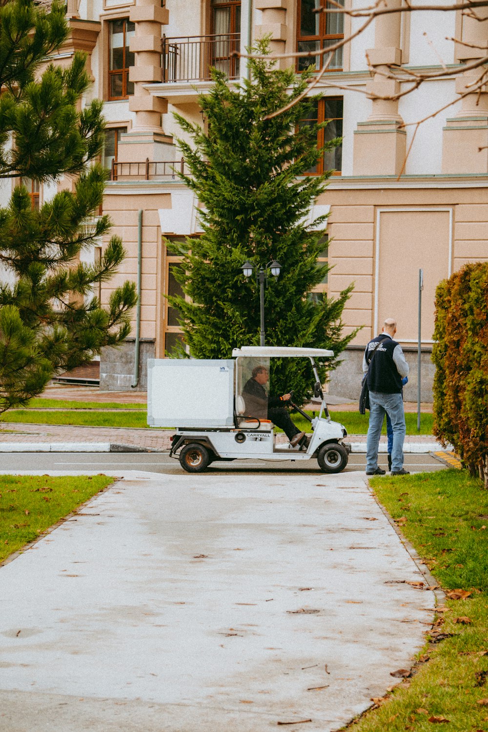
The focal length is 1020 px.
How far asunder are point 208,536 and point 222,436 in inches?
223

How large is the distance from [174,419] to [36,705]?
9943 millimetres

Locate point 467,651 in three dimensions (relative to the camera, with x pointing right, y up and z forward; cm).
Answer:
(119, -152, 545)

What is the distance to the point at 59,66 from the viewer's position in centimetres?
1043

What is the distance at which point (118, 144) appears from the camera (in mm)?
31453

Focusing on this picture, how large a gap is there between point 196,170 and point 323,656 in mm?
17138

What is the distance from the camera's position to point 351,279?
27422 mm

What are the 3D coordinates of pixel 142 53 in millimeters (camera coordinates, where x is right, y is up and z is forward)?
(-3105, 9539, 31203)

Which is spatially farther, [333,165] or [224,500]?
[333,165]

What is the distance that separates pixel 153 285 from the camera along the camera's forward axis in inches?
1180

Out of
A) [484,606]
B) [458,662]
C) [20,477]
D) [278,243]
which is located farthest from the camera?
[278,243]

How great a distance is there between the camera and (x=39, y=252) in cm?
1035

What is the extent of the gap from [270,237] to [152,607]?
50.5 feet

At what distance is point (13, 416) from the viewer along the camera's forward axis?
2270 cm

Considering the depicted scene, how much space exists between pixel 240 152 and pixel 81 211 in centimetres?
1124

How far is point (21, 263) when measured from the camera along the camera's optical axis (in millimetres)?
10336

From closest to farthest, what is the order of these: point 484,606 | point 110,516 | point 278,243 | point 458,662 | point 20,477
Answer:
point 458,662 < point 484,606 < point 110,516 < point 20,477 < point 278,243

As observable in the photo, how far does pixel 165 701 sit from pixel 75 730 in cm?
49

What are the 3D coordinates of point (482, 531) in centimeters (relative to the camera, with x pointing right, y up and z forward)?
(207, -143, 888)

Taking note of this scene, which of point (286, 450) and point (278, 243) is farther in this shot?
point (278, 243)

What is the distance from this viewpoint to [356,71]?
1091 inches

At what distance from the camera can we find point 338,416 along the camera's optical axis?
2284cm

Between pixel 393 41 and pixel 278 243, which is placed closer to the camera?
pixel 278 243
